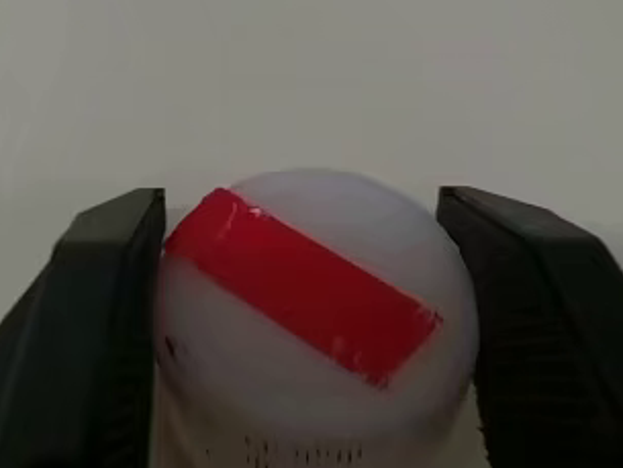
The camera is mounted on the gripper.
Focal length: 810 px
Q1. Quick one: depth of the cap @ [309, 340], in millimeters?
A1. It's 81 mm away.

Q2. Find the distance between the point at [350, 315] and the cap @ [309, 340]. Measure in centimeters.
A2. roughly 0.5 cm

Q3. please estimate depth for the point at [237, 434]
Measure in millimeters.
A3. Its depth is about 83 mm.

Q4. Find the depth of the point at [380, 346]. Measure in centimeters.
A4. Looks like 8.2 cm.

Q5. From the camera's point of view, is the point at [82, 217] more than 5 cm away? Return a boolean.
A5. True

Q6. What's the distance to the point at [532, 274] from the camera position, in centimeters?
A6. Roughly 7.8 cm from the viewpoint.

